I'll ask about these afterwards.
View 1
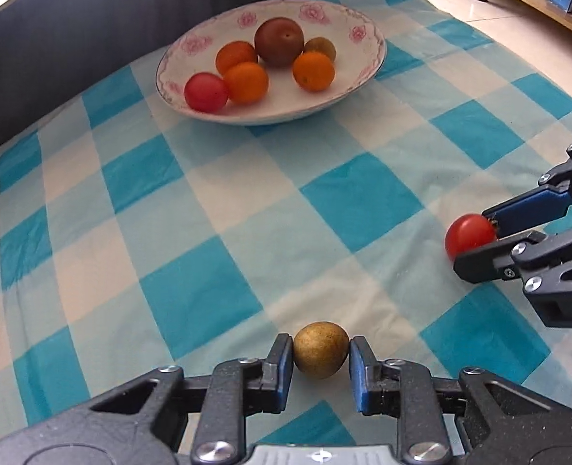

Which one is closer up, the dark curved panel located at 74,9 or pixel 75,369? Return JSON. {"answer": "pixel 75,369"}
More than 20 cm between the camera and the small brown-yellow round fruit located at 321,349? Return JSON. {"answer": false}
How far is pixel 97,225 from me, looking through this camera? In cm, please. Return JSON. {"answer_cm": 22.6}
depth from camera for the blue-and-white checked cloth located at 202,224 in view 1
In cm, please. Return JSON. {"answer_cm": 21.7}
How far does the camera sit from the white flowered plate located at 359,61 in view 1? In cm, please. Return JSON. {"answer_cm": 26.0}
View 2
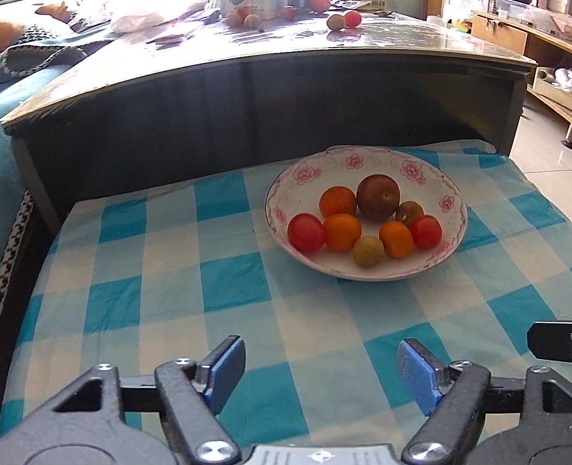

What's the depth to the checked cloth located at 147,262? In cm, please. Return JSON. {"answer_cm": 32.3}
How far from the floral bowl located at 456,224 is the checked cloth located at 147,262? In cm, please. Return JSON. {"answer_cm": 28.3}
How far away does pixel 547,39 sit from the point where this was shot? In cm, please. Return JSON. {"answer_cm": 104.2}
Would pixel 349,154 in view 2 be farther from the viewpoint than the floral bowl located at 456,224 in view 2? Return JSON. {"answer": true}
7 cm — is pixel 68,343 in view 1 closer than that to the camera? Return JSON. {"answer": false}
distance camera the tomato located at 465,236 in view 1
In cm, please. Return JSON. {"answer_cm": 16.7}
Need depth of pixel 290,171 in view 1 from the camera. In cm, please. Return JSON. {"answer_cm": 23.1}
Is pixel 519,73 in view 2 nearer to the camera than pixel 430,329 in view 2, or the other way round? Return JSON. {"answer": "pixel 430,329 in view 2"}
